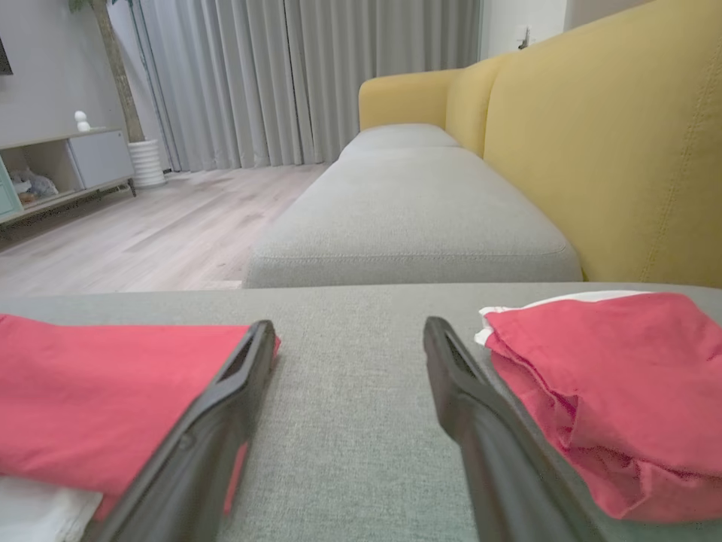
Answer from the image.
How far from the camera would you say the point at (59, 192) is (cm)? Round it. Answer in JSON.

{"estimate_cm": 235}

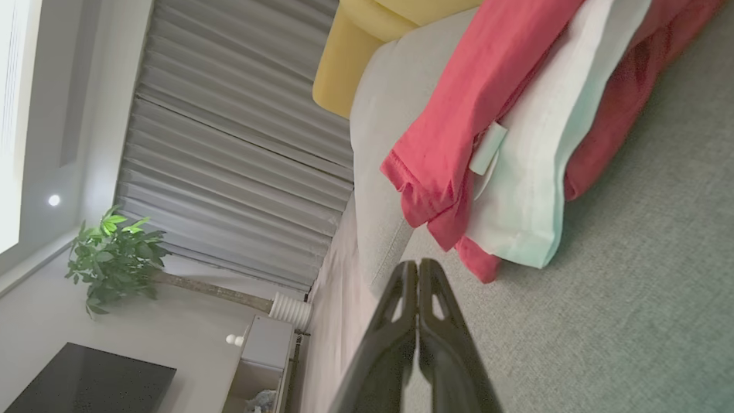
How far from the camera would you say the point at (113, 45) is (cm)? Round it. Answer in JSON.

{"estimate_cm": 343}

